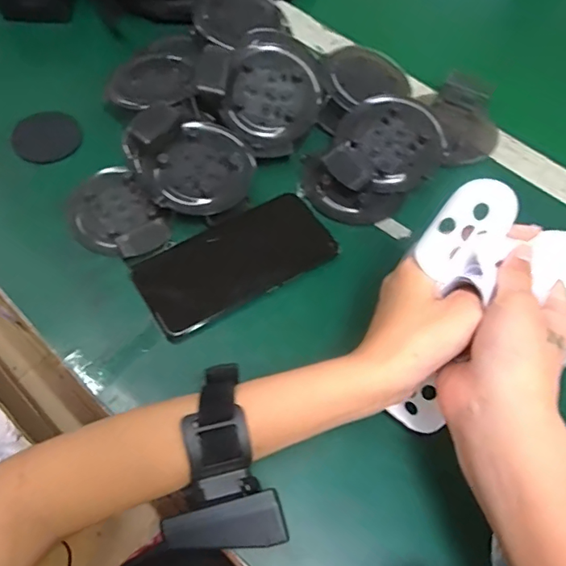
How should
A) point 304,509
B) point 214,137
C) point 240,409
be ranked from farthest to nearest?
point 214,137 → point 304,509 → point 240,409

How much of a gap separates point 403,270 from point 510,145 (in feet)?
0.77

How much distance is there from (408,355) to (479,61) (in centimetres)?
74.4

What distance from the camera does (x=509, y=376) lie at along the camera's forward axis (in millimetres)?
257

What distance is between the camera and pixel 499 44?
0.84 meters

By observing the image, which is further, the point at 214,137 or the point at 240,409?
the point at 214,137

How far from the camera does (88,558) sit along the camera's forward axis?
0.85 metres

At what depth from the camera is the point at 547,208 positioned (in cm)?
44.4

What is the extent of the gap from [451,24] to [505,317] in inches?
29.27

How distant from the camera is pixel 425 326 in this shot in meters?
0.28

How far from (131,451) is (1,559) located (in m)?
0.07

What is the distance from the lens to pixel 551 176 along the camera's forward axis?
459 mm

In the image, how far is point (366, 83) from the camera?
1.568 feet

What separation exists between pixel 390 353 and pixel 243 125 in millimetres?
249

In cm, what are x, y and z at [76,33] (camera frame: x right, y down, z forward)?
(-22.3, -26.2, 50.4)

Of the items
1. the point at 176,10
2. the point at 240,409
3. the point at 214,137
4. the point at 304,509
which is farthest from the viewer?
the point at 176,10

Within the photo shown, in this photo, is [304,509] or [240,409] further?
[304,509]

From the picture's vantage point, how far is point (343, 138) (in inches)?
17.16

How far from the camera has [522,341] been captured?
0.27 metres

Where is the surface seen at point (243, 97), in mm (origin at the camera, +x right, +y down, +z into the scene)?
(-37, -156, 420)

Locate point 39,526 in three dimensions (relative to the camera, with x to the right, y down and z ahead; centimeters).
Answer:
(-11.7, 11.7, 19.8)

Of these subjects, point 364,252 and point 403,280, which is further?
point 364,252

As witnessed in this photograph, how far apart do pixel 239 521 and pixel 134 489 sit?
0.06 meters
